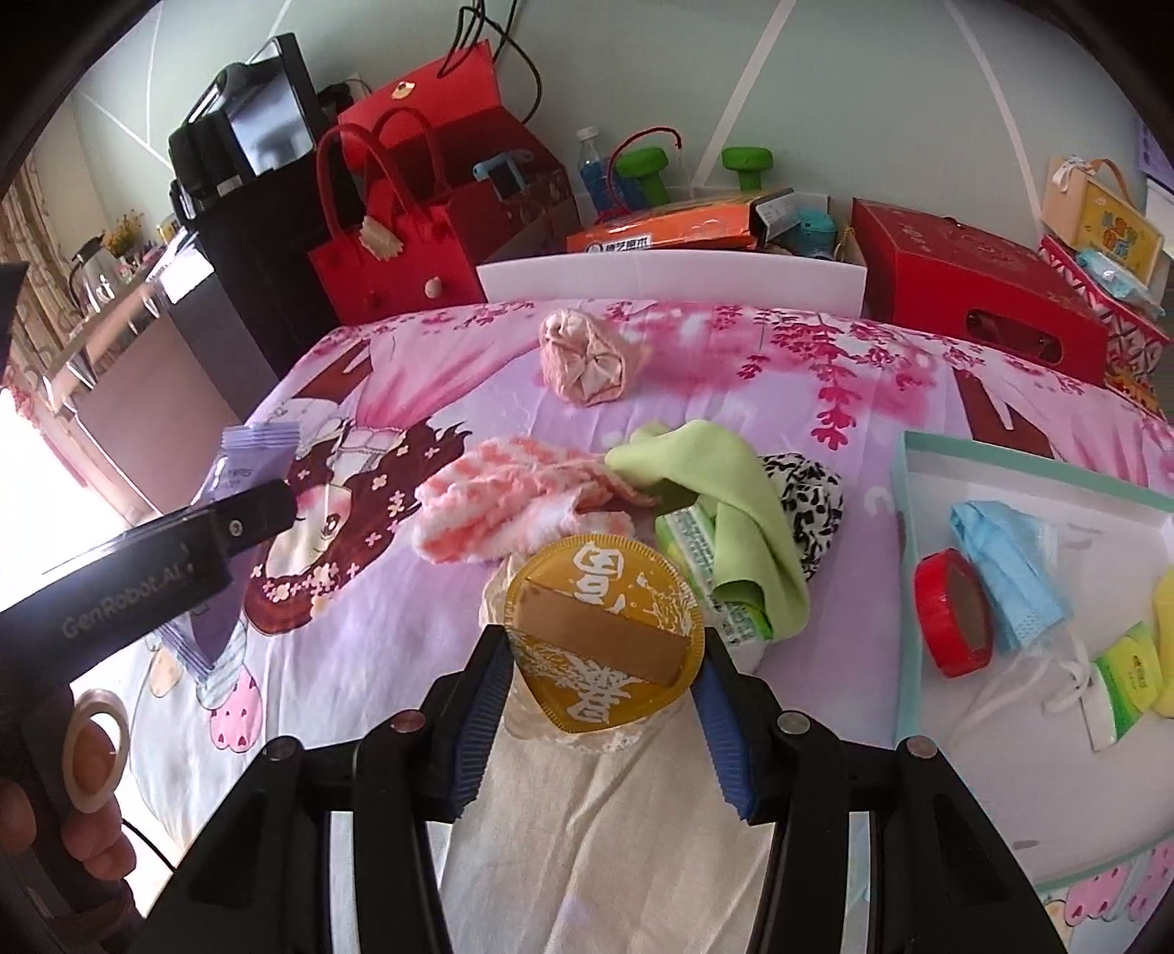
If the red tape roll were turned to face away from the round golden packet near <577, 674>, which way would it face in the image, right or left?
right
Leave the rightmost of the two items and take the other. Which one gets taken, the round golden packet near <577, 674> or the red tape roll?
the round golden packet
